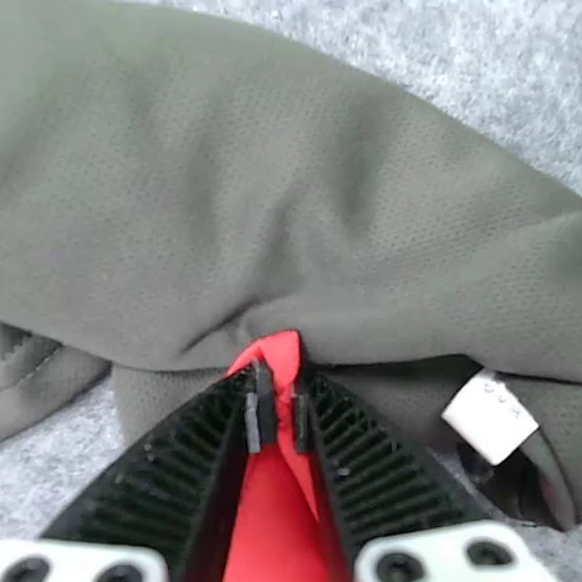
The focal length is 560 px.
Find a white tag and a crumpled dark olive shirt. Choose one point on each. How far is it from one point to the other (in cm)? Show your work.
White tag: at (488, 415), depth ≈ 13.7 cm
Crumpled dark olive shirt: at (294, 193), depth ≈ 13.2 cm
Offset across the image ≈ 7.1 cm
Depth offset = 13.7 - 13.2 = 0.5 cm
Straight-line distance = √(offset across the image² + depth offset²) = √(7.1² + 0.5²) = 7.1 cm
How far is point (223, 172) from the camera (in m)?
0.14
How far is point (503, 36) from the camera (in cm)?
14.7
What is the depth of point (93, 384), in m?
0.15
